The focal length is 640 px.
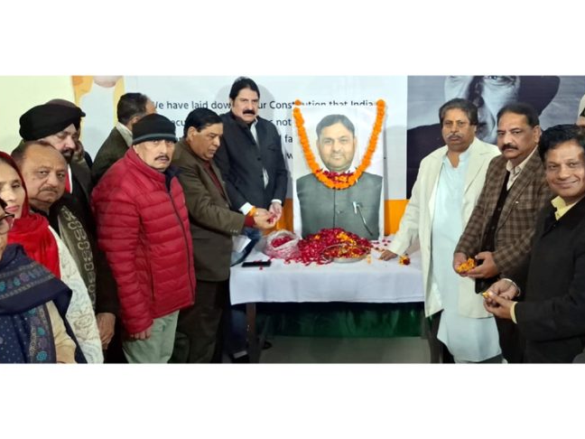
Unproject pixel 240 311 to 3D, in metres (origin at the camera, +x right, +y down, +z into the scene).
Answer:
(-0.25, 0.44, 3.11)

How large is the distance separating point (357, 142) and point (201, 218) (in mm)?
820

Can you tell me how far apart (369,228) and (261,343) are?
2.54ft

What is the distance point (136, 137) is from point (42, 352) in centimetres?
103

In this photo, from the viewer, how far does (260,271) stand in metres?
3.09

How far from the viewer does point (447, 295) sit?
10.2 feet

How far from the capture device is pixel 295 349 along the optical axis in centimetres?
320

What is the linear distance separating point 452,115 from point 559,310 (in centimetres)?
100

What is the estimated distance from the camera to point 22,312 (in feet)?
8.70

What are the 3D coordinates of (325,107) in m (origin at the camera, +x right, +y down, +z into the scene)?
(0.15, -0.53, 3.03)

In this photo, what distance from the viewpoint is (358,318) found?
10.3 ft

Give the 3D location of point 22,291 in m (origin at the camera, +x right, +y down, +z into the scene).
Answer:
(-1.12, 0.30, 2.66)

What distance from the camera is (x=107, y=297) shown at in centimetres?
297

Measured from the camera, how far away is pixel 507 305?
9.82 feet

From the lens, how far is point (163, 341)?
122 inches

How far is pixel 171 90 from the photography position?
118 inches

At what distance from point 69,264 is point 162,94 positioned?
88cm

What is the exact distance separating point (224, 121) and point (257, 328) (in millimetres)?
1007
